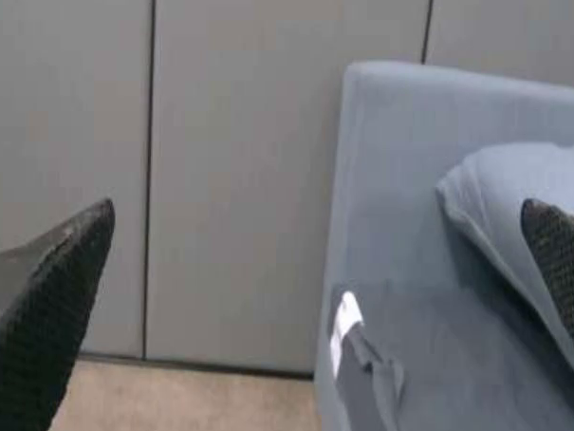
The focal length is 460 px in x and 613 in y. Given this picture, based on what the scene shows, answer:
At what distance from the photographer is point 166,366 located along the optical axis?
116.6cm

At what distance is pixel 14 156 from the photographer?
1.01m

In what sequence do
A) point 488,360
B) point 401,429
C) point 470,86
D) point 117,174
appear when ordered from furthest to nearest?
1. point 117,174
2. point 470,86
3. point 488,360
4. point 401,429

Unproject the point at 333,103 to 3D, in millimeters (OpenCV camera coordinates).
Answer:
(102, -189, 1037)

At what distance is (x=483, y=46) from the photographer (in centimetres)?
102.1

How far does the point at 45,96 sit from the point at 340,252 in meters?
0.68

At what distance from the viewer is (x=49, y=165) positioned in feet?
3.36

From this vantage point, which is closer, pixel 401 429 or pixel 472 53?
pixel 401 429

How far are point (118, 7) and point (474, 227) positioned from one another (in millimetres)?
772

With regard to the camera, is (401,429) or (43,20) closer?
(401,429)

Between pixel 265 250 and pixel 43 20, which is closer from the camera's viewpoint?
pixel 43 20

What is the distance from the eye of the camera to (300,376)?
4.007ft

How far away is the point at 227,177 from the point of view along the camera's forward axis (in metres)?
1.07

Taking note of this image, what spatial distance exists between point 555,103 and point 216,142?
695 millimetres

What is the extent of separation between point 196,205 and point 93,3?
0.39 m

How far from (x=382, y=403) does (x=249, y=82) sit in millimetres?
644

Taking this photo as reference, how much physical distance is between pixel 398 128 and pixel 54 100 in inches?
28.70

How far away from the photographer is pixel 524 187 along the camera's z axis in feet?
2.22

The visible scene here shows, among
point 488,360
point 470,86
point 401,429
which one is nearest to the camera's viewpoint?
point 401,429

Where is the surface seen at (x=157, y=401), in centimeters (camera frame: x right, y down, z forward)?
(-30.0, 32.0, 105.7)

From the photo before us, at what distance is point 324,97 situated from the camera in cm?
103.3

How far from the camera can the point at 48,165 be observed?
102.4 centimetres

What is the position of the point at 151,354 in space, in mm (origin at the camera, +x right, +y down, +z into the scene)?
(-348, 266, 1172)
